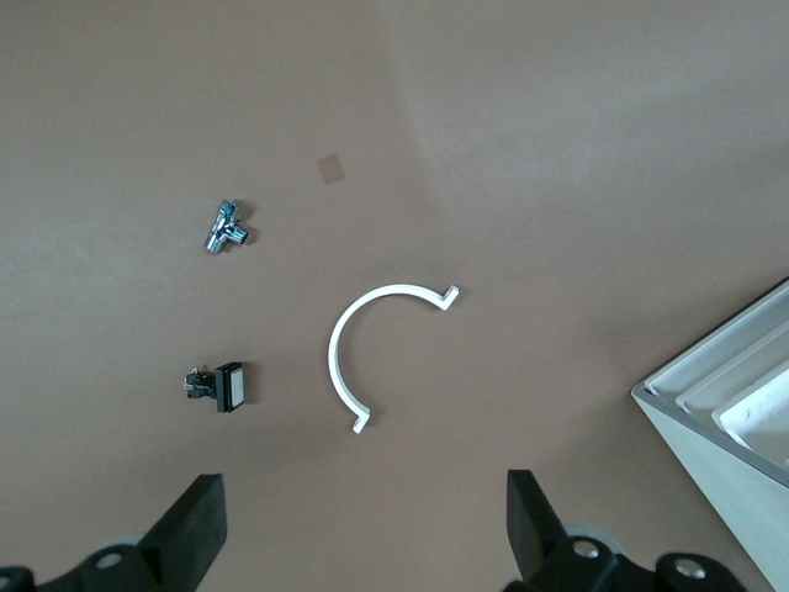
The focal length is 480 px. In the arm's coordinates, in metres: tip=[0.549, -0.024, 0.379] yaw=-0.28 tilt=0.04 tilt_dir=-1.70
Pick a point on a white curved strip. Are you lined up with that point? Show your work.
White curved strip: pixel (439, 301)
Spot straight below the gripper: (387, 313)
Gap right in the picture ≈ 0.057 m
Gap up in the picture ≈ 0.014 m
Picture right, in the arm's axes = (cos(yaw), sin(yaw)) = (cos(-0.28), sin(-0.28)) = (0.961, -0.276)
Picture up, in the arm's axes = (-sin(yaw), cos(yaw)) = (0.276, 0.961)
Move = gap right × picture right + gap up × picture up = 0.057 × (0.961, -0.276) + 0.014 × (0.276, 0.961) = (0.059, -0.002) m
Goal = tip + move = (0.549, -0.024) + (0.059, -0.002) = (0.608, -0.026) m
Length of the move = √(0.059² + (-0.002)²) = 0.059 m
Lined up (within 0.02 m)? 0.059 ≥ 0.02, so no
